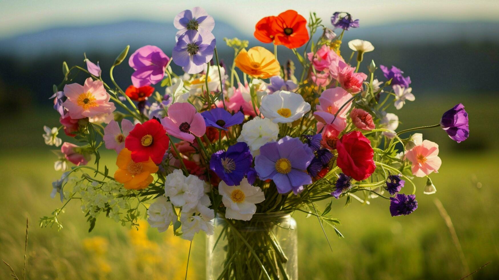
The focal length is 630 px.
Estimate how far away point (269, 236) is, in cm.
81.3
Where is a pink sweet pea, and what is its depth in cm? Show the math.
Position in the image: (333, 107)
Opposite edges: (331, 124), (337, 87)
Size in the image = sqrt((337 - 331)^2 + (124 - 87)^2) = 37 px
Actual size ≈ 4.2 cm
Distance from the camera = focal length * actual size / size in the image = 630 * 4.2 / 37 = 71.5 cm
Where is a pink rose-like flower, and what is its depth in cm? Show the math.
Position in the image: (87, 99)
Opposite edges: (66, 96), (113, 103)
Size in the image = sqrt((113 - 66)^2 + (103 - 96)^2) = 48 px
Actual size ≈ 5.7 cm
Distance from the camera = focal length * actual size / size in the image = 630 * 5.7 / 48 = 74.8 cm
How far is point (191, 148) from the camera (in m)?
0.76
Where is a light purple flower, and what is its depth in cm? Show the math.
Position in the image: (285, 164)
Opposite edges: (260, 151), (311, 178)
Size in the image = sqrt((311 - 260)^2 + (178 - 151)^2) = 58 px
Actual size ≈ 6.3 cm
Distance from the camera = focal length * actual size / size in the image = 630 * 6.3 / 58 = 68.4 cm
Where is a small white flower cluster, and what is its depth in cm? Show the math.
Position in the image: (186, 204)
Opposite edges: (165, 190), (213, 231)
Size in the image = sqrt((213 - 165)^2 + (231 - 190)^2) = 63 px
Actual size ≈ 7.0 cm
Distance from the camera = focal length * actual size / size in the image = 630 * 7.0 / 63 = 70.0 cm
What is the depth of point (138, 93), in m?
0.82
